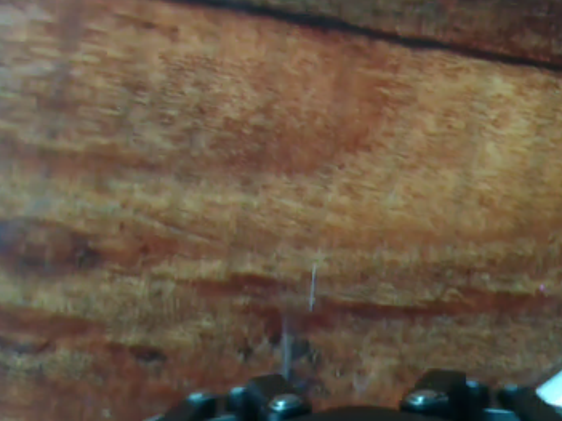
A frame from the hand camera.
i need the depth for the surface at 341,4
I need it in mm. Around 408 millimeters
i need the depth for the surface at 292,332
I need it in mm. Around 427 millimeters
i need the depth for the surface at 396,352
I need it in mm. Around 421 millimeters
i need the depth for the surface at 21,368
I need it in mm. Around 450 millimeters
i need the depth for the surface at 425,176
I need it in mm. Around 410 millimeters
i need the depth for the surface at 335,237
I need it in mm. Around 420 millimeters
